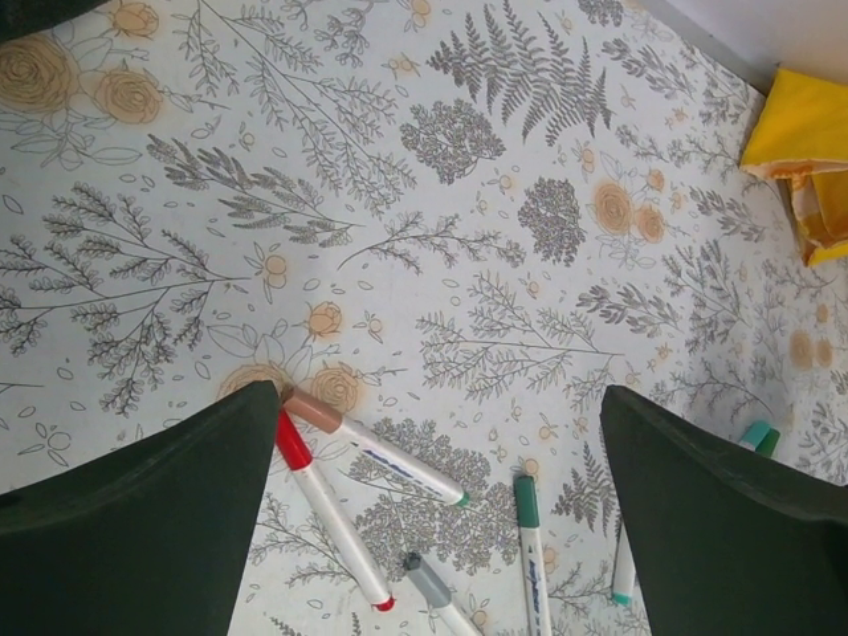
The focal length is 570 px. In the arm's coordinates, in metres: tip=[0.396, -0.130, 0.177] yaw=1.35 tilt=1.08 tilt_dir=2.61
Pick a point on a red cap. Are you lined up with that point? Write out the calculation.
Red cap: pixel (293, 441)
Spot straight below the gripper: (280, 395)
Gap right in the picture ≈ 0.005 m
Gap up in the picture ≈ -0.023 m
Picture right, in the arm's axes = (cos(yaw), sin(yaw)) = (cos(1.35), sin(1.35)) = (0.219, 0.976)
Picture up, in the arm's axes = (-sin(yaw), cos(yaw)) = (-0.976, 0.219)
Move = gap right × picture right + gap up × picture up = 0.005 × (0.219, 0.976) + (-0.023) × (-0.976, 0.219) = (0.024, 0.000) m
New position = tip + move = (0.396, -0.130) + (0.024, 0.000) = (0.420, -0.130) m
Distance to move = √(0.024² + 0.000²) = 0.024 m
Lined up (within 0.02 m)? 0.024 ≥ 0.02, so no
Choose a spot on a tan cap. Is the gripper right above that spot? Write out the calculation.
Tan cap: pixel (313, 411)
Spot straight below the gripper: (280, 395)
Gap right in the picture ≈ 0.015 m
Gap up in the picture ≈ -0.008 m
Picture right, in the arm's axes = (cos(yaw), sin(yaw)) = (cos(1.35), sin(1.35)) = (0.219, 0.976)
Picture up, in the arm's axes = (-sin(yaw), cos(yaw)) = (-0.976, 0.219)
Move = gap right × picture right + gap up × picture up = 0.015 × (0.219, 0.976) + (-0.008) × (-0.976, 0.219) = (0.011, 0.013) m
New position = tip + move = (0.396, -0.130) + (0.011, 0.013) = (0.407, -0.117) m
Distance to move = √(0.011² + 0.013²) = 0.017 m
Lined up (within 0.02 m)? 0.017 < 0.02, so yes
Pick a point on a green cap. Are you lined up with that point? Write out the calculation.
Green cap: pixel (526, 500)
Spot straight below the gripper: (280, 395)
Gap right in the picture ≈ 0.152 m
Gap up in the picture ≈ -0.064 m
Picture right, in the arm's axes = (cos(yaw), sin(yaw)) = (cos(1.35), sin(1.35)) = (0.219, 0.976)
Picture up, in the arm's axes = (-sin(yaw), cos(yaw)) = (-0.976, 0.219)
Move = gap right × picture right + gap up × picture up = 0.152 × (0.219, 0.976) + (-0.064) × (-0.976, 0.219) = (0.096, 0.134) m
New position = tip + move = (0.396, -0.130) + (0.096, 0.134) = (0.492, 0.004) m
Distance to move = √(0.096² + 0.134²) = 0.165 m
Lined up (within 0.02 m)? 0.165 ≥ 0.02, so no
